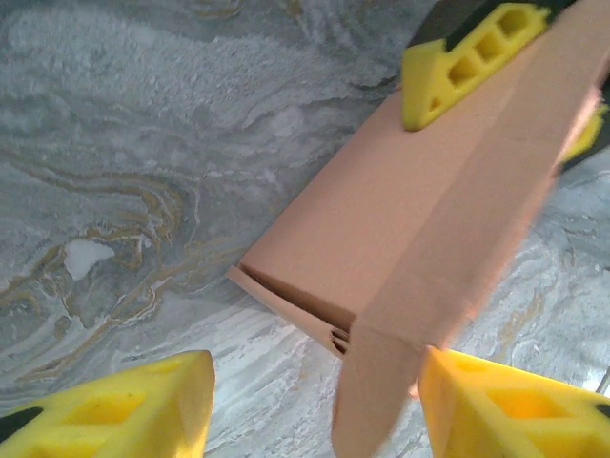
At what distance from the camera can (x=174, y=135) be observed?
0.21m

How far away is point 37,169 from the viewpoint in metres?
0.18

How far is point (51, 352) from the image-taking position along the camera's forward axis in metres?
0.17

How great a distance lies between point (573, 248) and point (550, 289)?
4.3 centimetres

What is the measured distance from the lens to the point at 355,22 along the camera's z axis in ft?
0.85

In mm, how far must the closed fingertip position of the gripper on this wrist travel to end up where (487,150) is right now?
76

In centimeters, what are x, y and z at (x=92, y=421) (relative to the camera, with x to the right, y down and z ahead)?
(-4.0, 3.6, 6.9)

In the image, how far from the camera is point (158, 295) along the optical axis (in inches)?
7.48

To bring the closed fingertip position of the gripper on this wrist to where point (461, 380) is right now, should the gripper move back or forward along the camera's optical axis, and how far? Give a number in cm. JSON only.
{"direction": "back", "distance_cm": 2.2}

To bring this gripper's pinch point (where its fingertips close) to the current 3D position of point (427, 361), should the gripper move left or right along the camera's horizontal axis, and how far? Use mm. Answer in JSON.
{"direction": "right", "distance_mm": 26}

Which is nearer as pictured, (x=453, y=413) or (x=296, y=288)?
(x=453, y=413)

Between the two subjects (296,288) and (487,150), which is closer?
(487,150)

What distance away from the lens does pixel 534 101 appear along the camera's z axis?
0.10m

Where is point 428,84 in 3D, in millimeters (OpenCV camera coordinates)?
(49, -60, 155)

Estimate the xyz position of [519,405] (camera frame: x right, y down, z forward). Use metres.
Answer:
(0.040, 0.033, 0.070)

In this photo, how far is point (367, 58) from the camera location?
10.13 inches

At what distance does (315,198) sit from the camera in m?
0.20

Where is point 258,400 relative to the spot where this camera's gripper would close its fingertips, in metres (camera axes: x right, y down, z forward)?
(-0.028, 0.055, 0.103)

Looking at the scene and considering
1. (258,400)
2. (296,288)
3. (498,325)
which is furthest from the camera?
(498,325)

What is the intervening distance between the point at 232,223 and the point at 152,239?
4.2 cm

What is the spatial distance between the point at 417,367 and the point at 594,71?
0.09m

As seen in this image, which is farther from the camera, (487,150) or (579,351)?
(579,351)

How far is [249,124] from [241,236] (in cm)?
6.7

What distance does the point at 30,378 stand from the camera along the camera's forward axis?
16.7cm

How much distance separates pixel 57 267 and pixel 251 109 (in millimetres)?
133

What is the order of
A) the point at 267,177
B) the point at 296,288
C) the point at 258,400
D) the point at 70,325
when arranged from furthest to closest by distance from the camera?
the point at 267,177 → the point at 258,400 → the point at 70,325 → the point at 296,288

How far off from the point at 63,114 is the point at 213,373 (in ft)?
0.56
